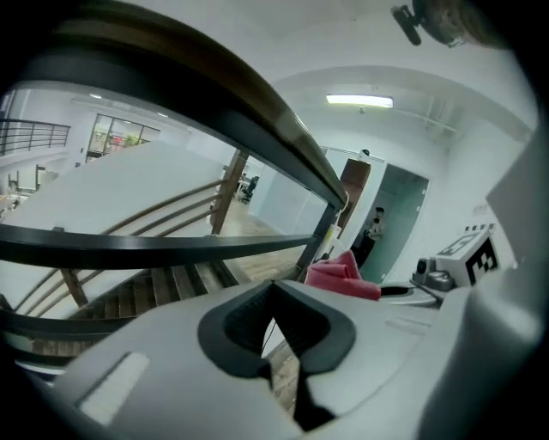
Let me know the depth of the cloth at x=343, y=277. A rough figure will do. Tell me briefly.
Estimated at 11 cm.
Which of the point at x=165, y=168 and the point at x=316, y=249 is at the front, depth-wise? Tell me briefly.
The point at x=316, y=249 is closer to the camera.
What's the range from the camera to the point at x=184, y=187? A rough figure will do. Tell me briefly.
Depth: 119 cm.
How far is the point at x=189, y=182 from where the picture was taken? A rough figure will do. Tell me briefly.
It's 121 cm away.
Which sits further from the lens, the point at x=306, y=111 or the point at x=362, y=151? Tell me briefly.
The point at x=306, y=111 is deeper.
How far is the point at x=335, y=156 from where the picture was taken? A rough figure will do. Tell me briefly.
The camera is 236 cm from the point at x=335, y=156.
